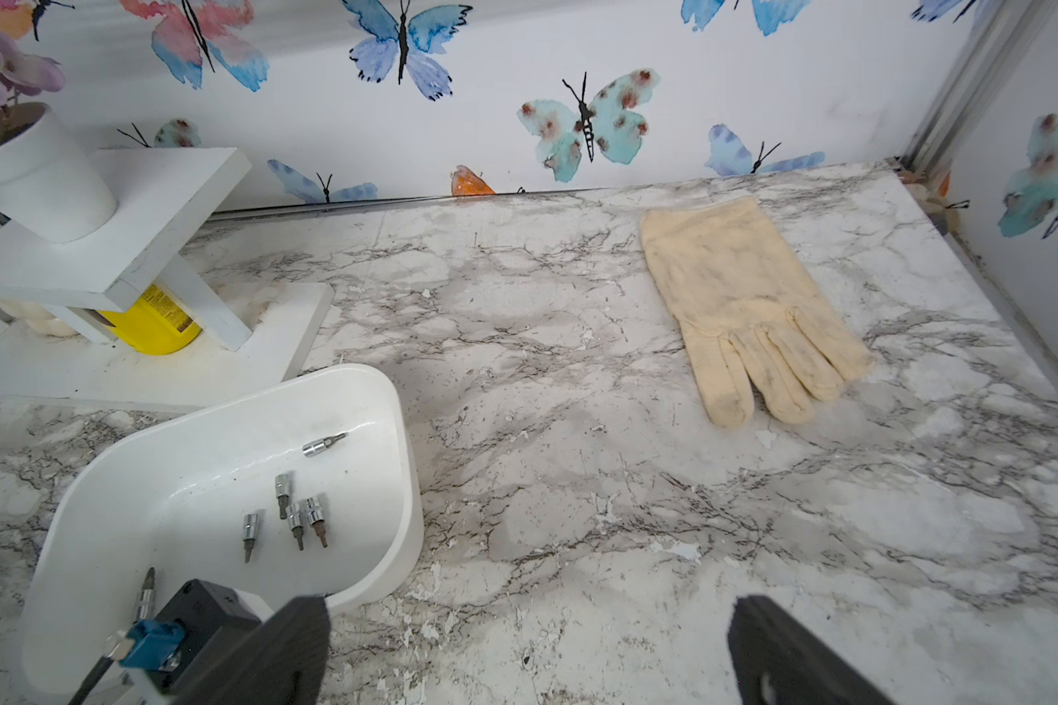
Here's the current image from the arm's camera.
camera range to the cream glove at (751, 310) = 37.7 cm
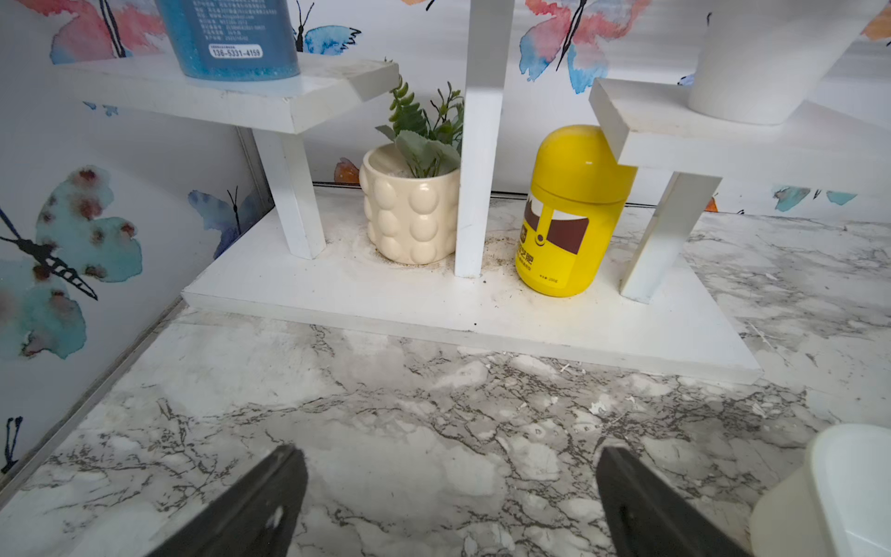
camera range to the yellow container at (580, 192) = 21.6 cm
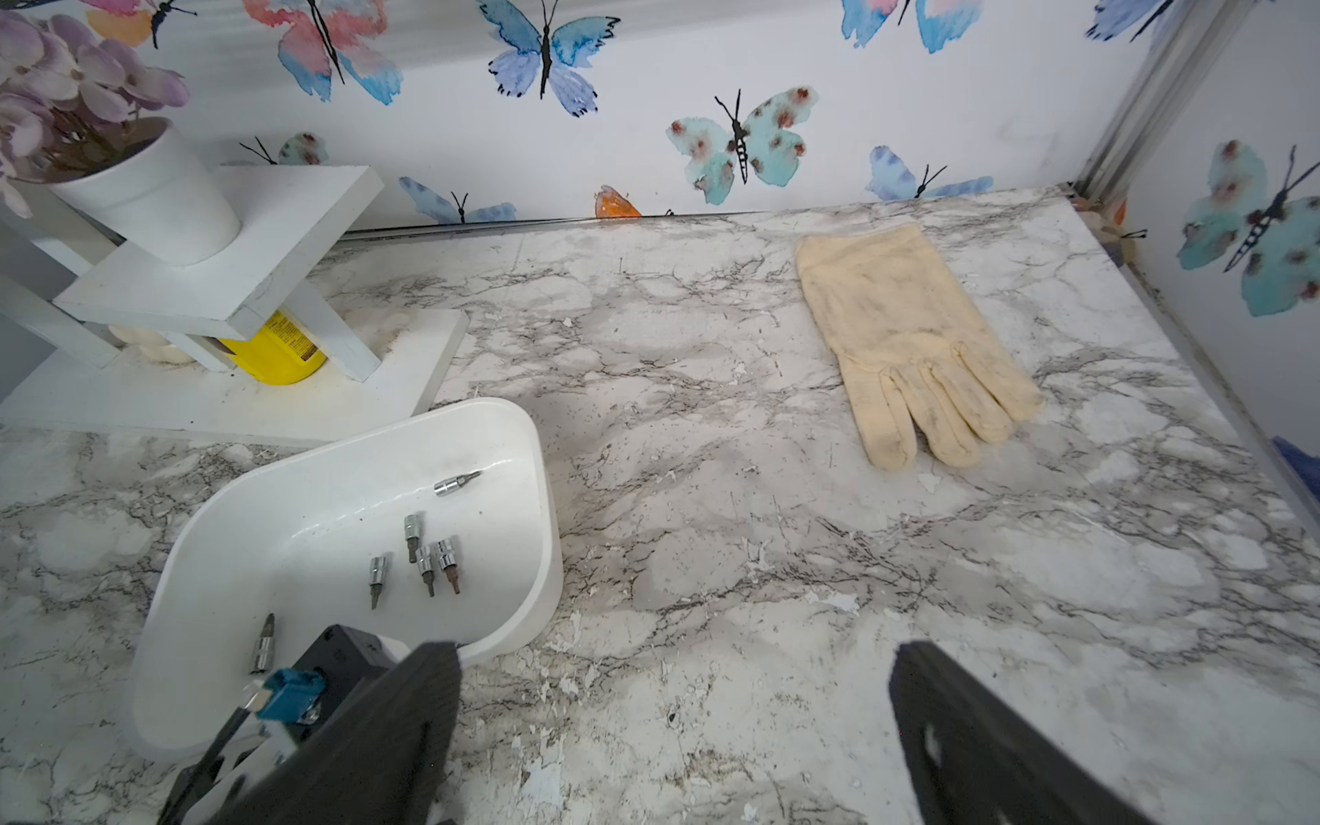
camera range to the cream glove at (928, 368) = 36.9 cm
